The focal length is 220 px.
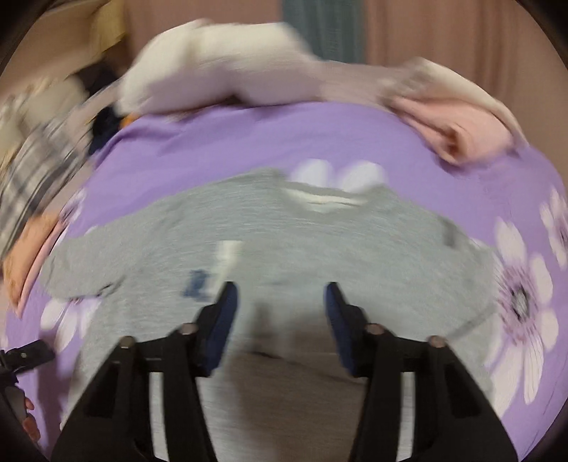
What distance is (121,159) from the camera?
35.9cm

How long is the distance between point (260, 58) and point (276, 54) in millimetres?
24

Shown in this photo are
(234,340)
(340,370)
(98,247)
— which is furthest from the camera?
(98,247)

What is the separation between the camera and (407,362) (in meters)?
0.064

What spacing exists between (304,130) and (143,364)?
0.351m

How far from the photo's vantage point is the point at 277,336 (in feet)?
0.568

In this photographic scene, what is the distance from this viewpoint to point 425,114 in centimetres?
25.7

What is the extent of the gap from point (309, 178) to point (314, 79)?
7.49 inches

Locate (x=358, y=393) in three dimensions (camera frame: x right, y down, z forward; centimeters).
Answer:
(5.7, 12.6, 12.9)

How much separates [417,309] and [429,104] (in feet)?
1.039

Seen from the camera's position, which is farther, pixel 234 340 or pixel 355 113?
pixel 355 113

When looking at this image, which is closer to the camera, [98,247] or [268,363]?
[268,363]

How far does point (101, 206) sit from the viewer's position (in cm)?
31.9

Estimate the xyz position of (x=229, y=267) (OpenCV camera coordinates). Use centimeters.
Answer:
(-6.0, 3.7, 22.5)

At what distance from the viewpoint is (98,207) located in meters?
0.317

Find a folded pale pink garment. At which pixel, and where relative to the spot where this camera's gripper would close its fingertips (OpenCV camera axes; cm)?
(458,132), offset (23.9, -17.6, 7.7)

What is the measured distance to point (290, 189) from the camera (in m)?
0.293

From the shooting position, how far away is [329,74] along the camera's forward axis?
1.876 feet
